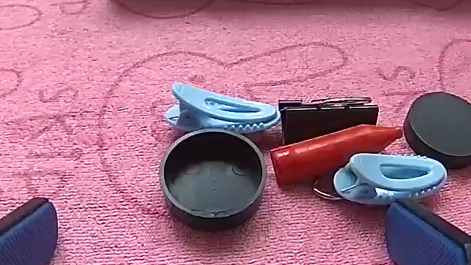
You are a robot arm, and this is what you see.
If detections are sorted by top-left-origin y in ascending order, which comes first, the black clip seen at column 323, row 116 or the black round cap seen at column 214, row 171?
the black clip

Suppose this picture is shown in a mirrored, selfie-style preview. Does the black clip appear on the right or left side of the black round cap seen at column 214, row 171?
left

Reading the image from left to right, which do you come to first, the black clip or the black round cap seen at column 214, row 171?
the black round cap

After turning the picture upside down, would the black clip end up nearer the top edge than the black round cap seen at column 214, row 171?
no

